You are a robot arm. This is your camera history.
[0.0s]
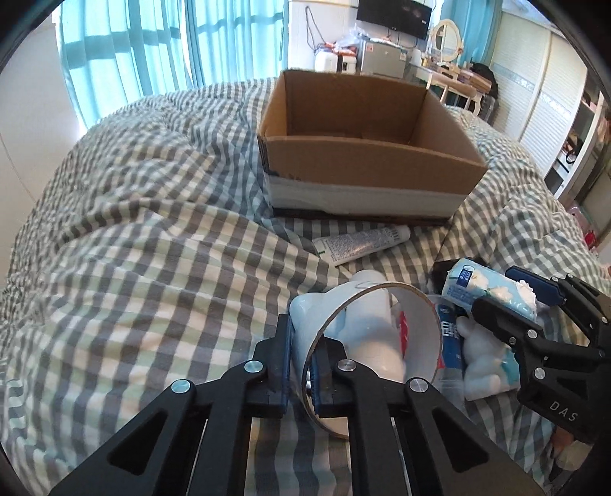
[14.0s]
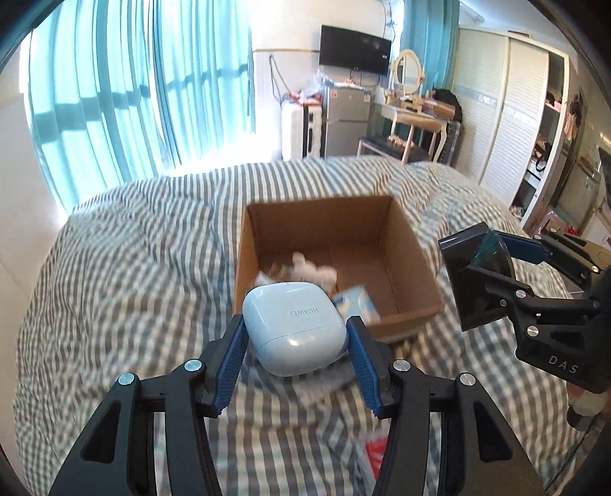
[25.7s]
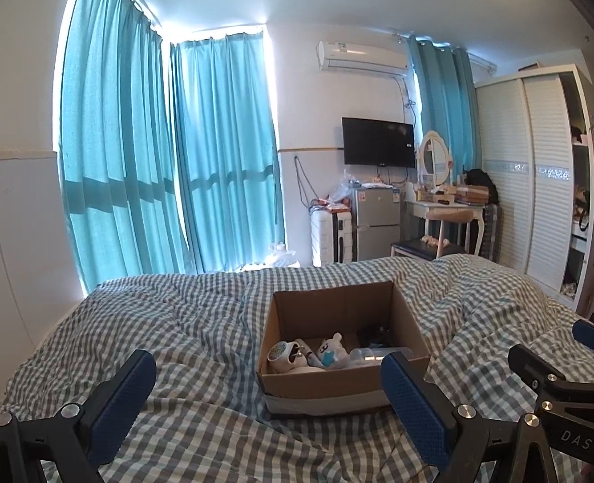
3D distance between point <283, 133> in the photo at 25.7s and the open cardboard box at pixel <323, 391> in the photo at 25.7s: 92.2 inches.
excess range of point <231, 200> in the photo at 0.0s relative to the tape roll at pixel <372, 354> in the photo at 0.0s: 5.3 inches.
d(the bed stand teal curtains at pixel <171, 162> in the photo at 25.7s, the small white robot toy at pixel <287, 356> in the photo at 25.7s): 89.9 inches.
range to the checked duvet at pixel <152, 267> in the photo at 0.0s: 5.0 inches.
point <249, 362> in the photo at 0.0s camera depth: 3.1 inches.
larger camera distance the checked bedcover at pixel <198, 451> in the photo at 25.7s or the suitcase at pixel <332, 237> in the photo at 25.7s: The suitcase.
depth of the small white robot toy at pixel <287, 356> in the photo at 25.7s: 13.1 inches.
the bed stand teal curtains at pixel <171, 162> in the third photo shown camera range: 85.0 inches.
